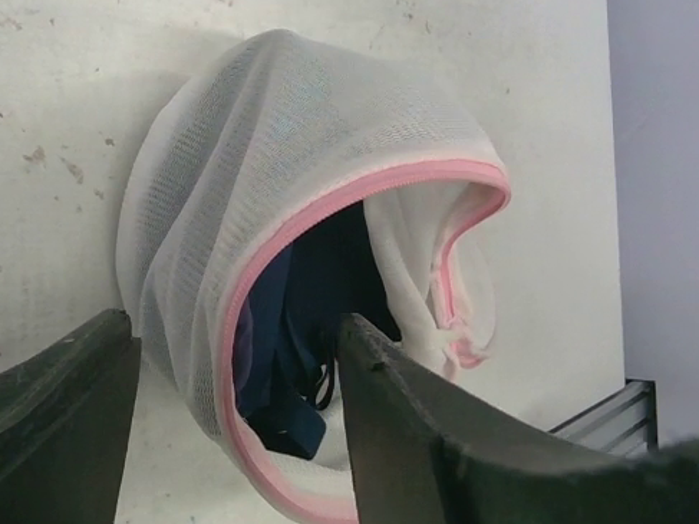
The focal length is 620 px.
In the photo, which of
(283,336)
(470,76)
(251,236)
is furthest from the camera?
(470,76)

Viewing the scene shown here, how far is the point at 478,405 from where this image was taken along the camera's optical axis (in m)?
0.09

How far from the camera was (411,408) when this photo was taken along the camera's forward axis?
0.291ft

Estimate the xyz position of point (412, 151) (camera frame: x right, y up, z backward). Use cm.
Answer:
(1.6, 2.9, -16.5)

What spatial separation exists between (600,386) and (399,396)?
60.4 centimetres

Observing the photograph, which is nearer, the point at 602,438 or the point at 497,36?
the point at 497,36

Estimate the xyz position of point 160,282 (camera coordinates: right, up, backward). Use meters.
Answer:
(-0.065, -0.007, -0.207)

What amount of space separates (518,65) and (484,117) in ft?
0.25

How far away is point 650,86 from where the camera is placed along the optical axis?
70.0 cm

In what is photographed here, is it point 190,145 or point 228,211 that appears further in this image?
point 190,145

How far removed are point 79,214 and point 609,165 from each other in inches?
22.34

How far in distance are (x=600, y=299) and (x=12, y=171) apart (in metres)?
0.57

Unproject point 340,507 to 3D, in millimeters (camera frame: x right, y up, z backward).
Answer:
(-3, -78, -201)

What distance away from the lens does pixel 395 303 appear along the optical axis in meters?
0.28

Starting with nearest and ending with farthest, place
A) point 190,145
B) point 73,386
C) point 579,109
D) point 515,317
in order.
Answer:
point 73,386
point 190,145
point 515,317
point 579,109

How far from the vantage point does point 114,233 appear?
24.8cm

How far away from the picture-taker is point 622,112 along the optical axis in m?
0.72

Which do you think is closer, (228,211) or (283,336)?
(228,211)

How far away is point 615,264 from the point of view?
0.67m

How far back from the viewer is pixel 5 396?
0.08 meters

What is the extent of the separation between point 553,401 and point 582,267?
129mm

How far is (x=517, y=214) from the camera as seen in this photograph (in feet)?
1.70

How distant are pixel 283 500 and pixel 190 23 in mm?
213
